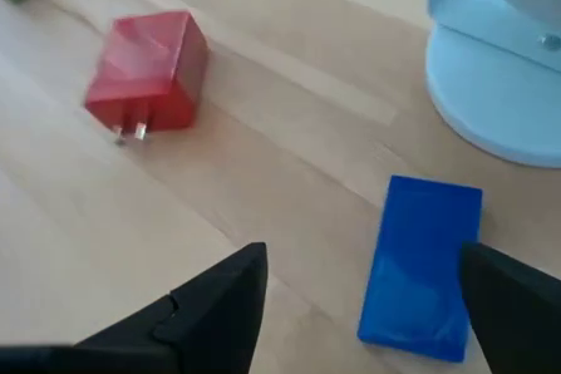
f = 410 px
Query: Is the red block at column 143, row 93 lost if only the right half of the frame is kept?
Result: Yes
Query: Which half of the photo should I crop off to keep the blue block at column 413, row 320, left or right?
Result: Left
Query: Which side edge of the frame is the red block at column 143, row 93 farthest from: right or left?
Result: Right
